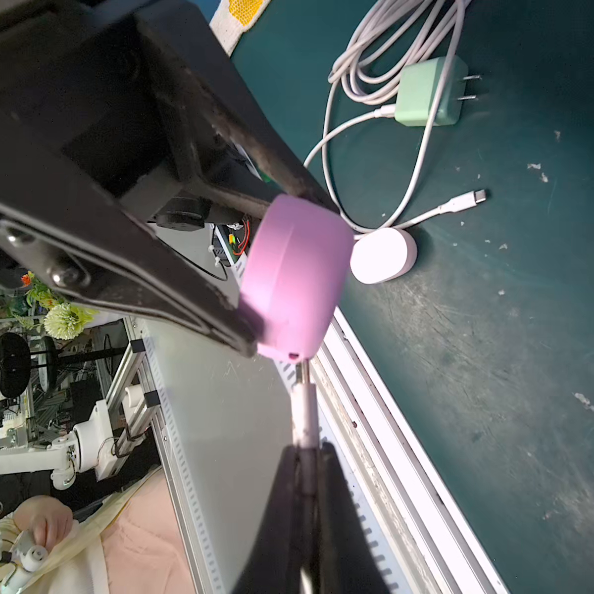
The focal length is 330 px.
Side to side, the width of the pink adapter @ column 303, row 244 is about 2.6 cm.
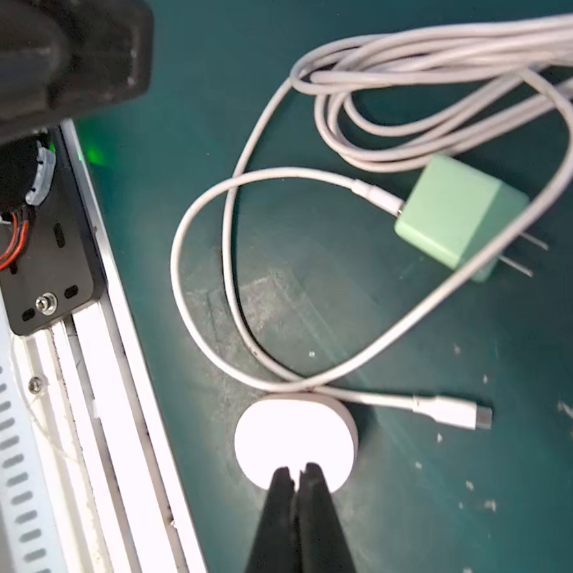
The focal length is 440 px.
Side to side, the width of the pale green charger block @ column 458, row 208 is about 4.1 cm.
